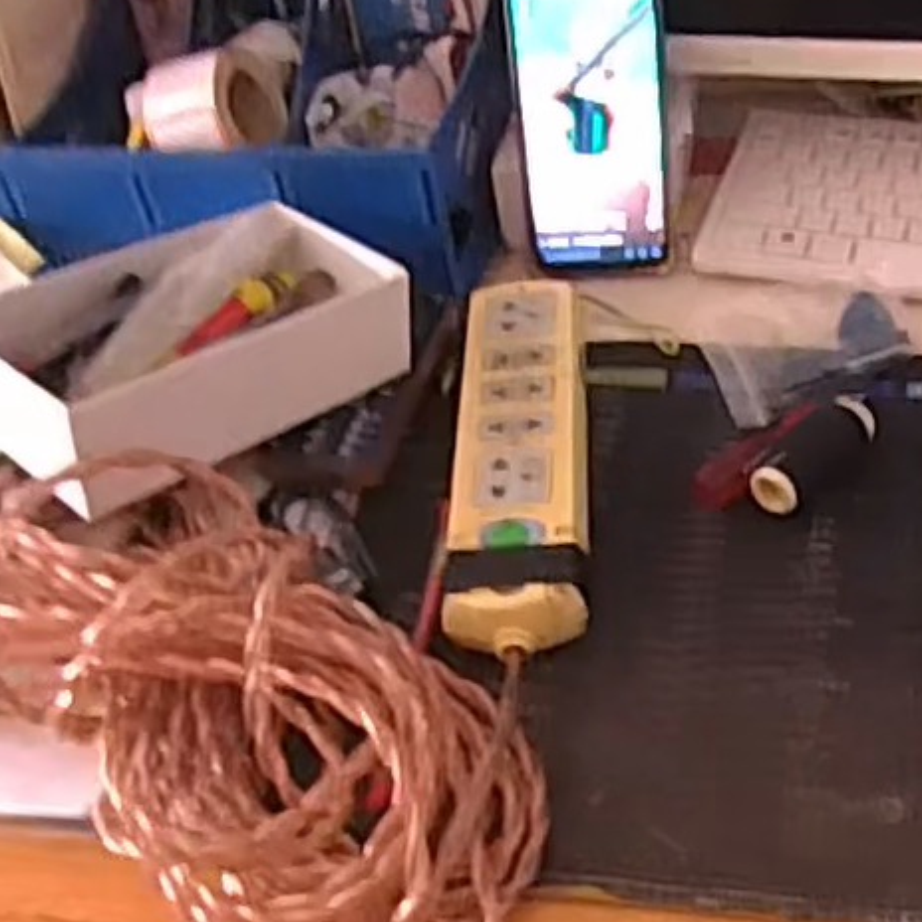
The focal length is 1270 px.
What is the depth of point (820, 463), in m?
0.544
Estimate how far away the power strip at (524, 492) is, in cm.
56.4
